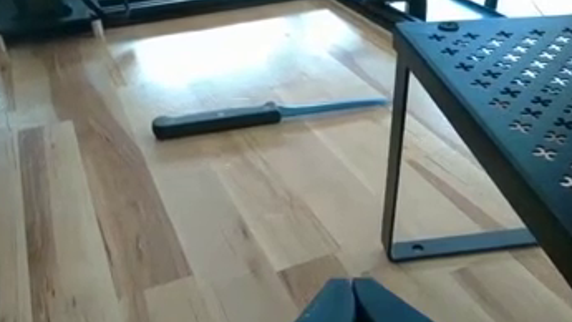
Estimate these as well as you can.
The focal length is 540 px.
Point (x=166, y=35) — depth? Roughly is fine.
Approximately 65 centimetres
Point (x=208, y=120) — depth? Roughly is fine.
Approximately 45 centimetres
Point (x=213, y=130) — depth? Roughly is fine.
Approximately 46 centimetres
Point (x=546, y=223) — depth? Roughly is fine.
Approximately 14 centimetres
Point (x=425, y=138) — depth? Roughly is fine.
Approximately 44 centimetres
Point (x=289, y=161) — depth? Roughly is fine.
Approximately 41 centimetres
